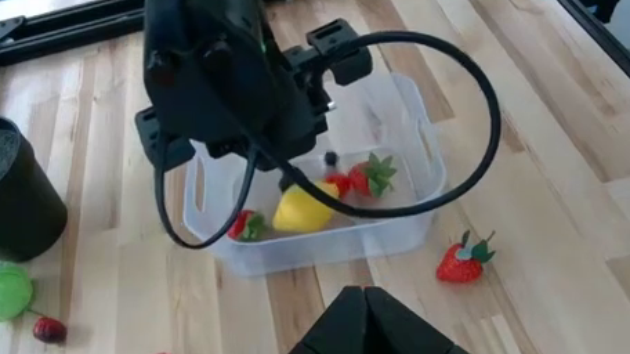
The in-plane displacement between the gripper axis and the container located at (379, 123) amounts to 38 millimetres right and 4 millimetres up.
